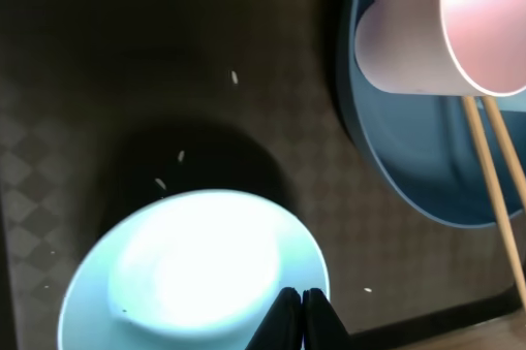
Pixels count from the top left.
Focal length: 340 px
[request] Is the chopstick located at x=480, y=140 within 2 inches of the gripper's line of approach?
[reply] No
[request] Compute the distance along the gripper's forward axis from the finger tips to the chopstick located at x=480, y=140. Measure in inches.
[reply] 5.1 inches
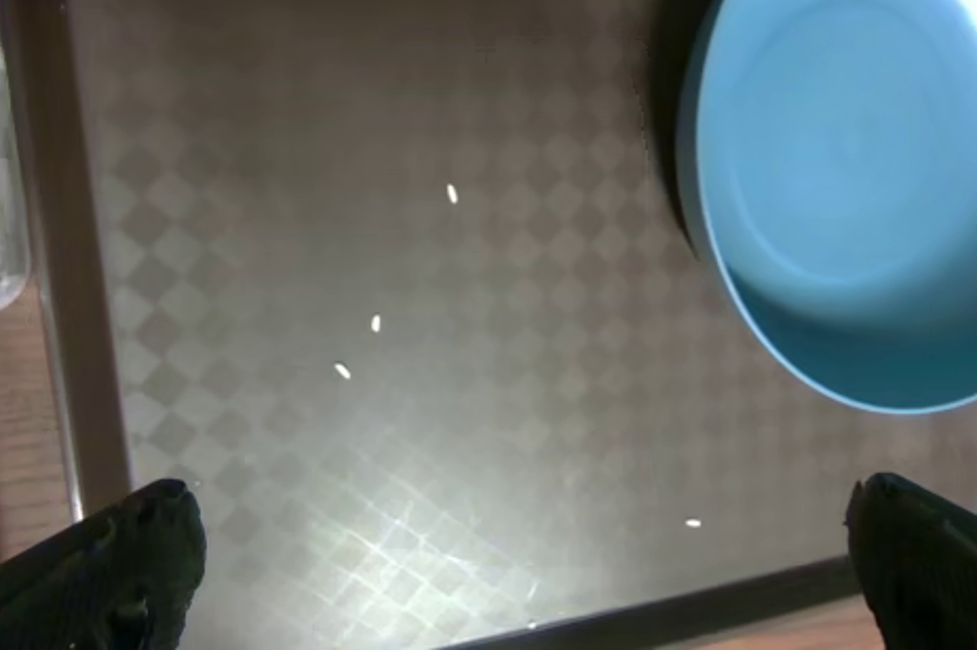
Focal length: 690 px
[request] Compute the distance along the gripper's forward axis from the finger tips to the blue plate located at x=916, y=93. Measure in inches.
[reply] 8.9 inches
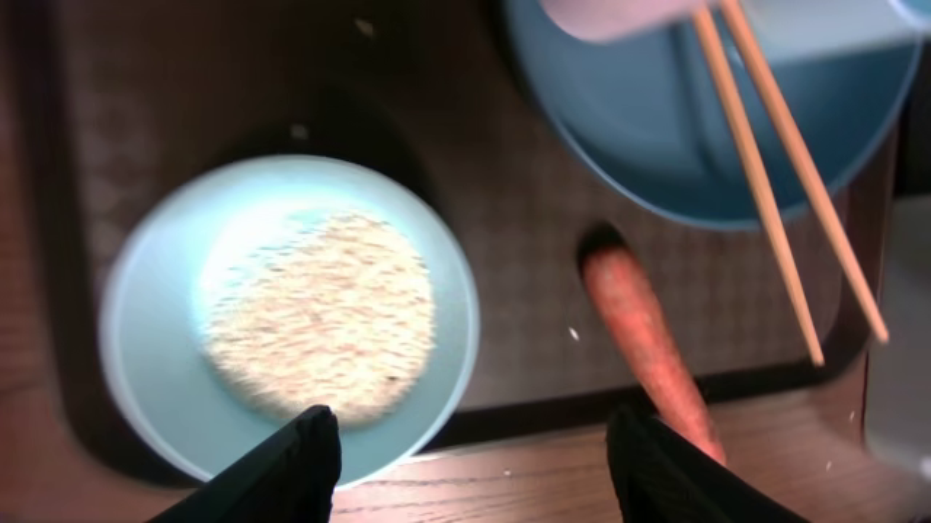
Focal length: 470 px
[request] Compute the distance along the gripper's forward axis from the finger tips to the chopstick located at x=703, y=21. Measure in inches.
[reply] 6.1 inches
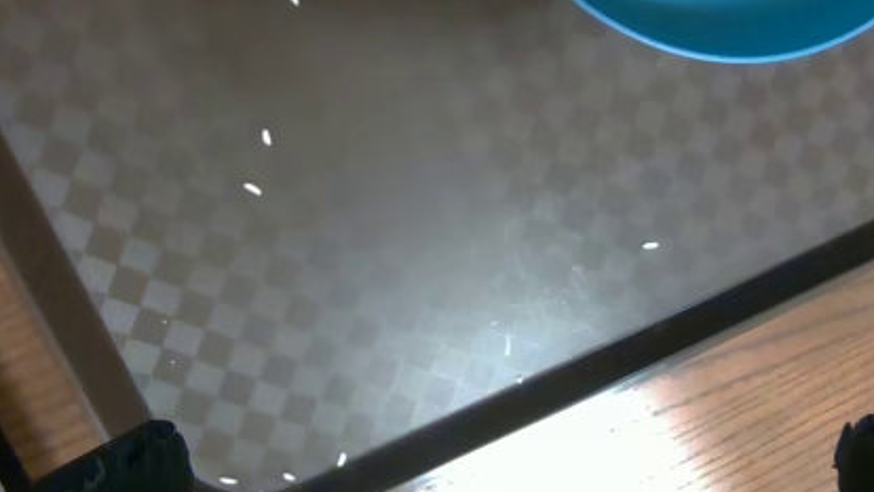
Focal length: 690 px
[request] Compute the distance along the gripper's forward axis from the finger tips to the brown tray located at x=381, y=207. Measure in inches.
[reply] 6.7 inches
